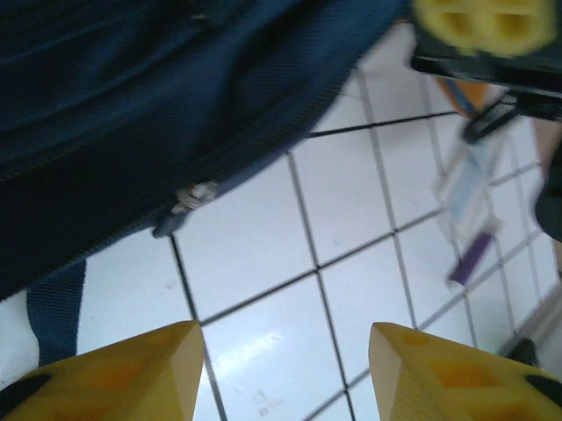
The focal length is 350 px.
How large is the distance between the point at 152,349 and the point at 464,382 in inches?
2.61

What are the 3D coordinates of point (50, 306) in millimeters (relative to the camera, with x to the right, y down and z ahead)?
(-106, 44, 160)

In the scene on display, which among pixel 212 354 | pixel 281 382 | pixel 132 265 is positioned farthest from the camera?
pixel 281 382

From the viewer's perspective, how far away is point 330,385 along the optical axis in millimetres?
264

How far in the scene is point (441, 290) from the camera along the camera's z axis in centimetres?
36.0

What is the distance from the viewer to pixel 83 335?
0.173 meters

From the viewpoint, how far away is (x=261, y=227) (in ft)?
0.780

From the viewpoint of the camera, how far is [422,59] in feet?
0.514

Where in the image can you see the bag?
(132, 106)

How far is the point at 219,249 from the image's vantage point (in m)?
0.218

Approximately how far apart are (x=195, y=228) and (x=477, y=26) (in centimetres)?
16.7

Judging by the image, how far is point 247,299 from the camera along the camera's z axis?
228 millimetres

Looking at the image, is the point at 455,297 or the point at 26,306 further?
the point at 455,297

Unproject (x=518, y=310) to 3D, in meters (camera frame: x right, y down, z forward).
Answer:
(0.326, 0.134, 0.469)

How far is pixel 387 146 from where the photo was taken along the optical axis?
324 millimetres

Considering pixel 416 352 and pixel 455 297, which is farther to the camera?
pixel 455 297

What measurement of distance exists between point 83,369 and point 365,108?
29.6 cm

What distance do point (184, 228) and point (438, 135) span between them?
0.302m
